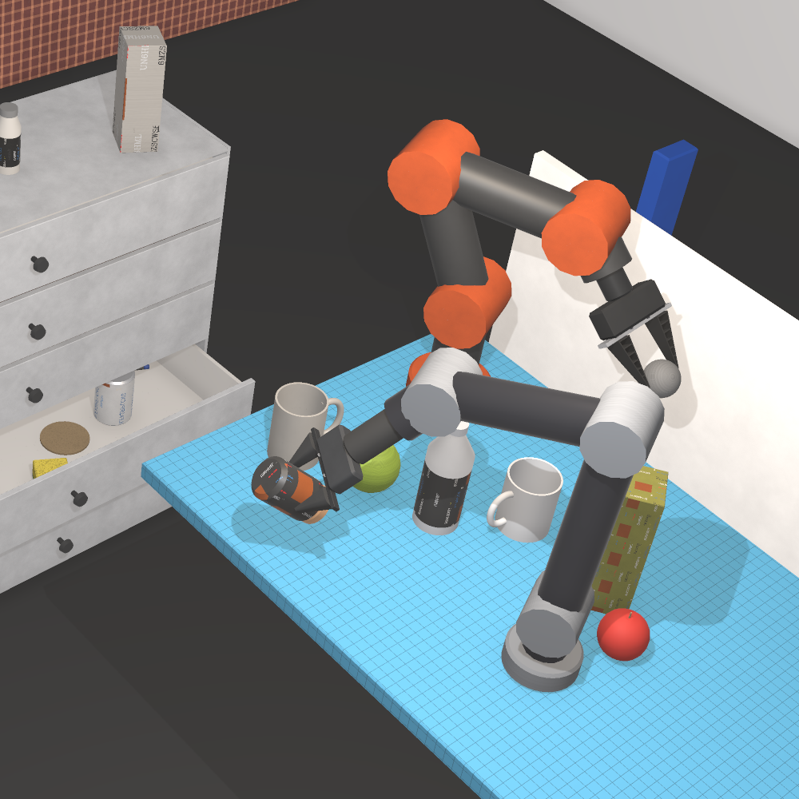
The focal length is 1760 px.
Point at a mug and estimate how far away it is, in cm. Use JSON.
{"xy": [299, 419], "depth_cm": 248.2}
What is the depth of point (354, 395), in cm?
270.0
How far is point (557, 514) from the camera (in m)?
2.563
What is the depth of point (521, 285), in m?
2.916
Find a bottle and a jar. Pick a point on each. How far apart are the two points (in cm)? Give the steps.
Bottle: at (444, 482), depth ~ 242.7 cm
Jar: at (286, 488), depth ~ 227.1 cm
Gap across the image ~ 20.8 cm
Depth gap = 242.7 - 227.1 = 15.6 cm
Distance = sqrt(gap across the image**2 + depth gap**2) = sqrt(20.8**2 + 15.6**2) = 26.0 cm
